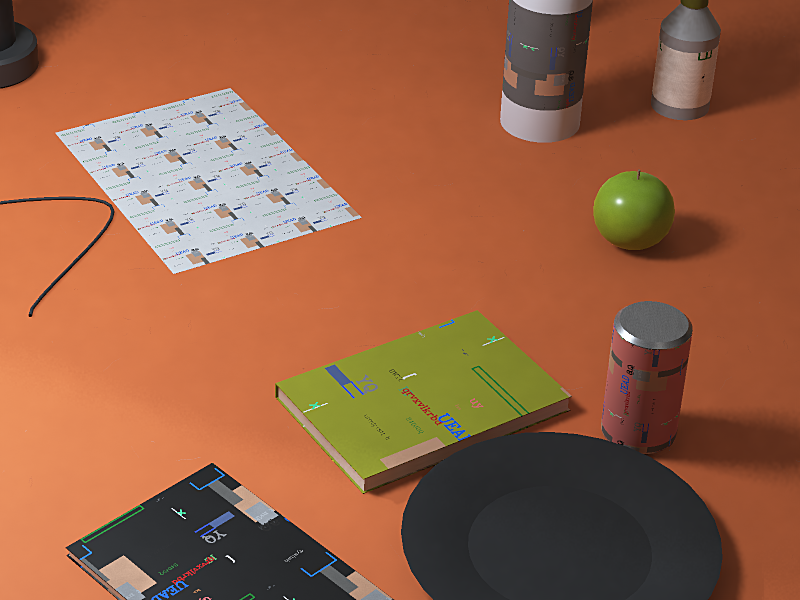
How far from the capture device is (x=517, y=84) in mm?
2014

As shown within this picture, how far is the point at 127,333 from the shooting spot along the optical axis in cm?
174.2

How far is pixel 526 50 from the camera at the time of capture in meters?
1.98

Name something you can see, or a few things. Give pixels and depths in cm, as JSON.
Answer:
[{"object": "can", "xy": [646, 376], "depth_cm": 157.2}]

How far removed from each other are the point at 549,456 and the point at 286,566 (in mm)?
257

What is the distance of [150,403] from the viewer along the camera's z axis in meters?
1.66

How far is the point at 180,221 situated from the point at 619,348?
0.53 metres

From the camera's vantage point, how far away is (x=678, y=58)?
2.05 m

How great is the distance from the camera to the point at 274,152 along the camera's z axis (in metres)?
2.01

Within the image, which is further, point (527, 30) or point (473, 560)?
point (527, 30)

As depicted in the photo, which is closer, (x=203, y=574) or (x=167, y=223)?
(x=203, y=574)

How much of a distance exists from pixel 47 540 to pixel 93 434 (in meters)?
0.13

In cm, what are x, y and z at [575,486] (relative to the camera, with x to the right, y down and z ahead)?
(14.8, 15.7, 158.4)

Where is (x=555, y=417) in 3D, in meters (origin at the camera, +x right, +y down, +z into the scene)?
(0.138, 0.104, 1.664)

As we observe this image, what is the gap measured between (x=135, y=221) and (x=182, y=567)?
1.670 feet

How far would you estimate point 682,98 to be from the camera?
2.07 m

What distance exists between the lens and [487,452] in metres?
1.60

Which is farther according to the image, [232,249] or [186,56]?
[186,56]
